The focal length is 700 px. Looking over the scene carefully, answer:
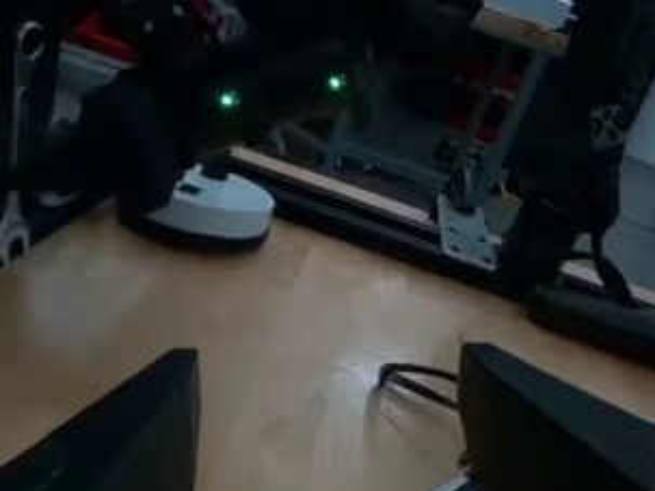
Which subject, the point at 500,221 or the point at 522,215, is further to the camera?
the point at 500,221

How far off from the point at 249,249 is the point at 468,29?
245 mm

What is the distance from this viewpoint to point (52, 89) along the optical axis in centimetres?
43.9

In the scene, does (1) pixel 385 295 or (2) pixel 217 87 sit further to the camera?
(1) pixel 385 295

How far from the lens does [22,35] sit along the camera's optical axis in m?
0.384

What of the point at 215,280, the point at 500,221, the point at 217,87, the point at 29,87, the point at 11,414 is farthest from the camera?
the point at 500,221

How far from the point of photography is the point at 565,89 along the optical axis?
0.577 meters

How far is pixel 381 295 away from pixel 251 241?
11.2cm

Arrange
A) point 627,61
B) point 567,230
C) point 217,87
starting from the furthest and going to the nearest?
point 567,230, point 627,61, point 217,87

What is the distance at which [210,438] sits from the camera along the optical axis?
0.341 meters

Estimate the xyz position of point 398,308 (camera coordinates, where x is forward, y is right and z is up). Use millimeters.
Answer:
(554, 54, -49)

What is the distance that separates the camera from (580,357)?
58.1cm

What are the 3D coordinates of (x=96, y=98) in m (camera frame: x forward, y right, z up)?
(0.311, -0.105, 0.067)

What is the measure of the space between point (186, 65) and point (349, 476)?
8.96 inches

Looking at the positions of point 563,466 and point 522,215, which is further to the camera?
point 522,215

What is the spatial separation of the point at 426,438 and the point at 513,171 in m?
0.296

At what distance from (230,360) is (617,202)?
37.2 centimetres

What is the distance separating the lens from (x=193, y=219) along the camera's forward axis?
0.522 meters

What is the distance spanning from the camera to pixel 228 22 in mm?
366

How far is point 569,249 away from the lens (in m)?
0.636

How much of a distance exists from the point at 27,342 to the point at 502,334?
1.217 ft

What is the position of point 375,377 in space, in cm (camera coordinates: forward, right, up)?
(44.8, 2.9, -8.4)

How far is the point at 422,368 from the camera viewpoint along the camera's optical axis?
0.461m
